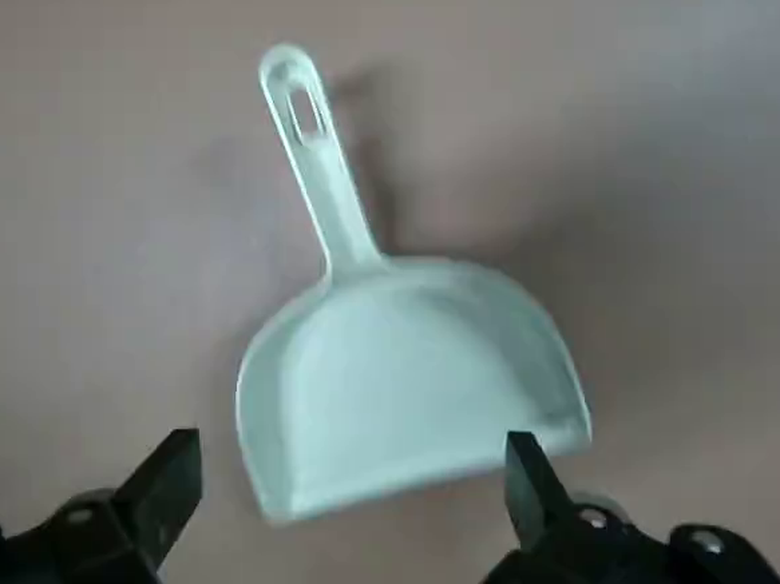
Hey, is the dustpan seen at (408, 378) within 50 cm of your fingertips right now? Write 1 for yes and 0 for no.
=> 1
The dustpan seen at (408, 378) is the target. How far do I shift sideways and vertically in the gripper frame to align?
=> right 2.3 cm / down 5.4 cm
